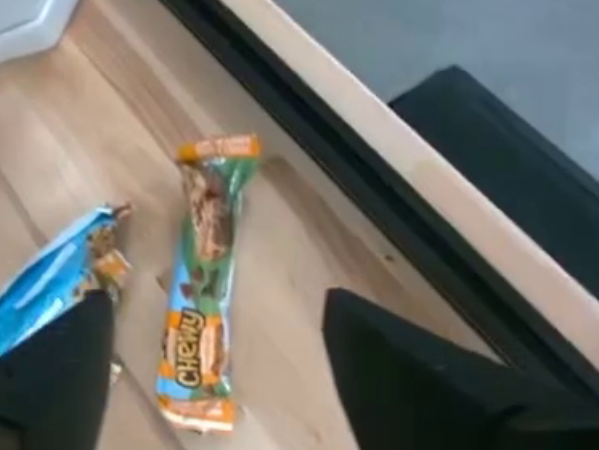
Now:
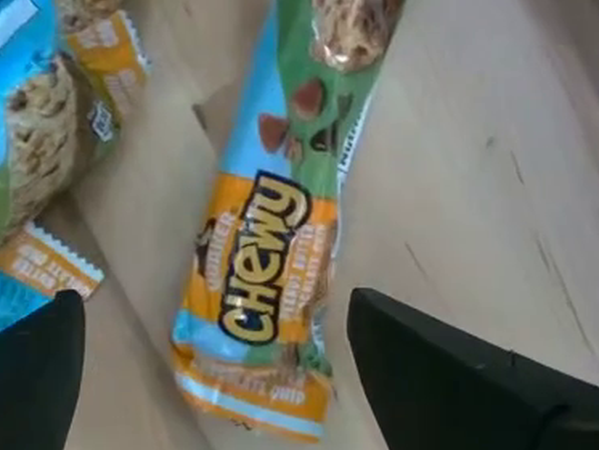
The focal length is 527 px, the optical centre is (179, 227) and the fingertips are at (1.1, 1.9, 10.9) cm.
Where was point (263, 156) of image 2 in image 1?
[183, 300]
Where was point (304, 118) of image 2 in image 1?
[196, 283]
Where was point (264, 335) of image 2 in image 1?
[196, 382]
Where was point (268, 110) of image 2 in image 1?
[183, 281]
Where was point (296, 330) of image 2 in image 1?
[209, 377]
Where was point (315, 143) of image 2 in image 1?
[203, 293]
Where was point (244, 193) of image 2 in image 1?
[178, 318]
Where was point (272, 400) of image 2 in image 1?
[207, 415]
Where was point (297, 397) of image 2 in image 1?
[219, 411]
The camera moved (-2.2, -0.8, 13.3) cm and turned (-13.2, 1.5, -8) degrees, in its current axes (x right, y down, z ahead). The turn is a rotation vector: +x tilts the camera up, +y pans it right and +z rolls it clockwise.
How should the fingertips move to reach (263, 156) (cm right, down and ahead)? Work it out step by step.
Match in image 1: (183, 300)
Lens distortion: small
With the camera's turn undone = (183, 300) rotated by (13.2, -1.5, 8) degrees = (168, 177)
Shift in x = 168 - 263 = -95 px
Pixels from centre = 168 - 179 = -11 px
Depth = (focal length · move right - pixels from centre · move ahead) / shift = (527 · (-2.2) - (-11) · 13.3) / (-95) = (-1159.4 - (-146.3)) / (-95) = -1013.1 / (-95) = 10.7 cm
Right of the camera = (x - centre x) · depth / focal length = (263 - 179) · 10.7 / 527 = 1.7 cm
Down from the camera = (y - centre y) · depth / focal length = (156 - 227) · 10.7 / 527 = -1.4 cm
Offset = (right, down, depth) - fingertips = (1.7, -1.4, 10.7) - (1.1, 1.9, 10.9) = (0.6, -3.3, -0.2) cm
Is that point where the fingertips would close? no
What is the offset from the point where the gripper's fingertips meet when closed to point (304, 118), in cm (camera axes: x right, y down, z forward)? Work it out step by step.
Match in image 1: (196, 283)
Lens distortion: small
With the camera's turn undone = (196, 283) rotated by (13.2, -1.5, 8) degrees = (183, 162)
Shift in x = 183 - 304 = -121 px
Pixels from centre = 183 - 179 = 4 px
Depth = (focal length · move right - pixels from centre · move ahead) / shift = (527 · (-2.2) - 4 · 13.3) / (-121) = (-1159.4 - 53.2) / (-121) = -1212.6 / (-121) = 10.0 cm
Right of the camera = (x - centre x) · depth / focal length = (304 - 179) · 10.0 / 527 = 2.4 cm
Down from the camera = (y - centre y) · depth / focal length = (118 - 227) · 10.0 / 527 = -2.1 cm
Offset = (right, down, depth) - fingertips = (2.4, -2.1, 10.0) - (1.1, 1.9, 10.9) = (1.3, -4.0, -0.9) cm
Is that point where the fingertips would close? no
